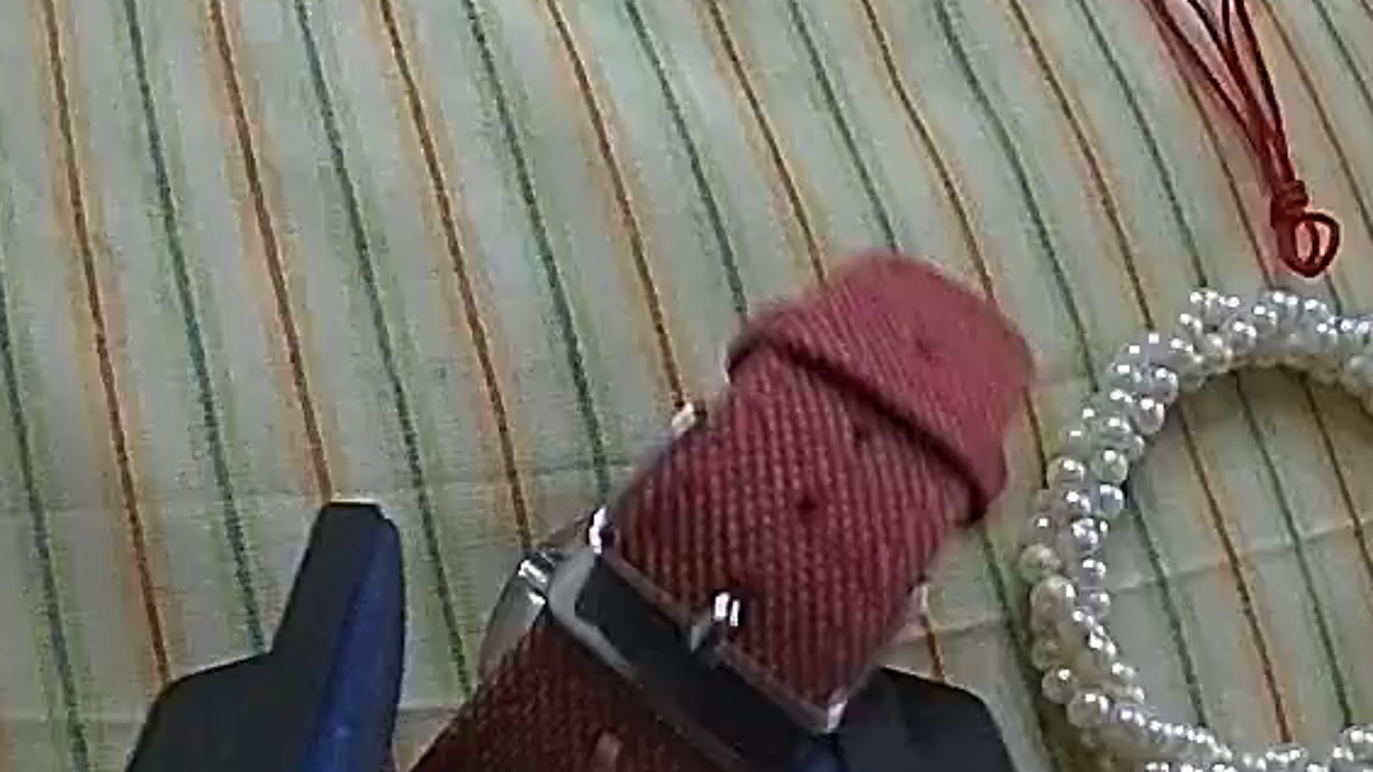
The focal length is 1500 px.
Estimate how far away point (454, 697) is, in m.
0.132
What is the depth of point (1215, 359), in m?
0.155
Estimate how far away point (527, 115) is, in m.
0.160
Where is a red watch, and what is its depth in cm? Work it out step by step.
Position in the image: (709, 622)
Endpoints: (611, 498), (842, 718)
Apparent span = sqrt((842 - 611)^2 + (718 - 498)^2) = 319 px
True span: about 2.1 cm
Depth = focal length * true span / apparent span = 1500 * 2.1 / 319 = 9.9 cm
